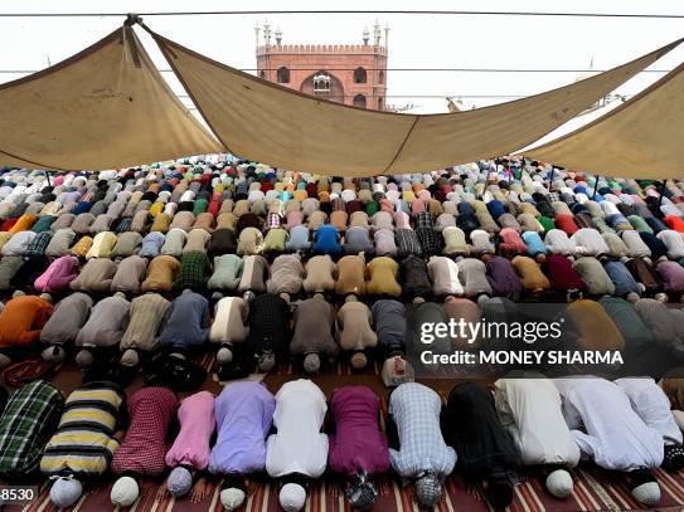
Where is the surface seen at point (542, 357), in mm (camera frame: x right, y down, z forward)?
(2041, 1040, 4310)

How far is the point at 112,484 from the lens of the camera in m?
3.08

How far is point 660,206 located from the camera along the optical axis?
8147 millimetres

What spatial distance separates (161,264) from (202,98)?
3.00m

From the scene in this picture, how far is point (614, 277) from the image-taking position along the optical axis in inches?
224

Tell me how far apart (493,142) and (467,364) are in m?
2.29

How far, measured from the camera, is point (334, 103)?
10.1 ft

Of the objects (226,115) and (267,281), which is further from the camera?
(267,281)

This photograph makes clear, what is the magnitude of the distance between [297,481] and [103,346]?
260cm

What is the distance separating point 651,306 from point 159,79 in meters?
5.45

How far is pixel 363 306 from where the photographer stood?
15.1 ft

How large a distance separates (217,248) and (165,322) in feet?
6.51

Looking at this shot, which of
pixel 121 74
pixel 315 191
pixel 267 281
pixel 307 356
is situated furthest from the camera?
pixel 315 191

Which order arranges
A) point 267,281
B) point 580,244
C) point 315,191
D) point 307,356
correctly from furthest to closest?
point 315,191 → point 580,244 → point 267,281 → point 307,356

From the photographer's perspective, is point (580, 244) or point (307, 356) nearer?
point (307, 356)

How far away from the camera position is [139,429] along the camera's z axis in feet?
10.4

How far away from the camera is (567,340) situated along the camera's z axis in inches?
180

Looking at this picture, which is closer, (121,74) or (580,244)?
(121,74)

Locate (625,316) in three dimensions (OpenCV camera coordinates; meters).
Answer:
(3.04, 0.65, 4.55)

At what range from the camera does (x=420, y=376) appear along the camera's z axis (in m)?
4.40

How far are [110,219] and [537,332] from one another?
22.9 feet

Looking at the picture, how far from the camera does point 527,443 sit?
3156mm

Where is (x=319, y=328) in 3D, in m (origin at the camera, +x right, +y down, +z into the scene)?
(-0.24, 0.76, 4.34)
